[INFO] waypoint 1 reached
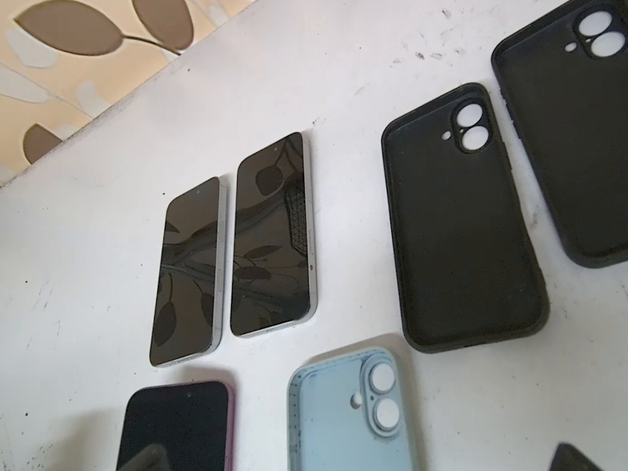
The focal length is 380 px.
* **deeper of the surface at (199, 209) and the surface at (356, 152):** The surface at (199, 209).
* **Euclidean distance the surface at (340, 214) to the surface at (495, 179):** 10 cm.
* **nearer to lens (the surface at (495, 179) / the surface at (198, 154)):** The surface at (495, 179).
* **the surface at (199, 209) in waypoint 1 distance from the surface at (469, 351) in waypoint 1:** 26 cm.
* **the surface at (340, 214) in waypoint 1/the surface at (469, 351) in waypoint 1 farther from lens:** The surface at (340, 214) in waypoint 1.
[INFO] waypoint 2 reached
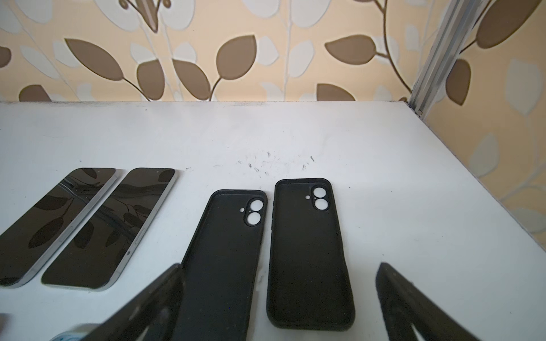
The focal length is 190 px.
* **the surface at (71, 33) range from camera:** 42 cm.
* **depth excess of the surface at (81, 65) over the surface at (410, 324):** 39 cm.
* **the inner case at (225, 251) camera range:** 20 cm.
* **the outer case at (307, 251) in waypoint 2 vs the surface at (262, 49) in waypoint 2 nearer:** The outer case at (307, 251) in waypoint 2.
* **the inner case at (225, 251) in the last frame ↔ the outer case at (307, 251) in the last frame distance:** 9 cm.
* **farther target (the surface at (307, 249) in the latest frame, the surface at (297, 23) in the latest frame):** The surface at (297, 23) in the latest frame.
